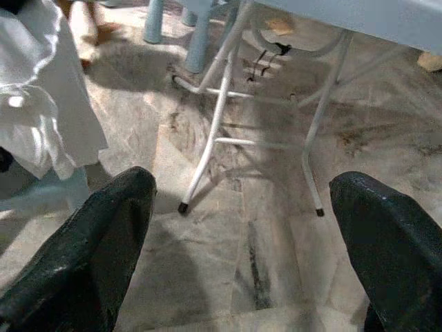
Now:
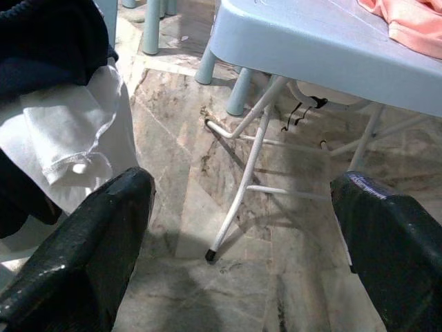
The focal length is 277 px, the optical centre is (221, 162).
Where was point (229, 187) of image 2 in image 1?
[199, 142]
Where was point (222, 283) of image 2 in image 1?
[196, 233]
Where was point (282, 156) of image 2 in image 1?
[251, 110]
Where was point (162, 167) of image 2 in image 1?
[130, 126]
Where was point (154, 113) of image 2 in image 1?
[118, 70]
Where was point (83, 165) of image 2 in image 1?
[21, 98]
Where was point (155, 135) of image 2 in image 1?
[121, 93]
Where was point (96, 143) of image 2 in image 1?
[34, 77]
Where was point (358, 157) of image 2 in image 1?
[323, 106]
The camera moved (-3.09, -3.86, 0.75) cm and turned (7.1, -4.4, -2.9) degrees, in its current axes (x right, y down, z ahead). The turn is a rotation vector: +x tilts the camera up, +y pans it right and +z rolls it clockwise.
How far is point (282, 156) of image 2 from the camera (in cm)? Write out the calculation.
Match in image 1: (251, 110)
Lens distortion: small
With the camera's turn undone = (251, 110) rotated by (-7.1, 4.4, 2.9) degrees = (274, 147)
Disparity in y = 147 - 156 = -9 px, too small to triangulate
Depth by eye ~ 118.4 cm
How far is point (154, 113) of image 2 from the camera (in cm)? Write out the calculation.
Match in image 1: (118, 70)
Lens distortion: small
With the camera's turn undone = (118, 70) rotated by (-7.1, 4.4, 2.9) degrees = (148, 104)
Disparity in y = 104 - 113 = -9 px, too small to triangulate
Depth by eye ~ 115.6 cm
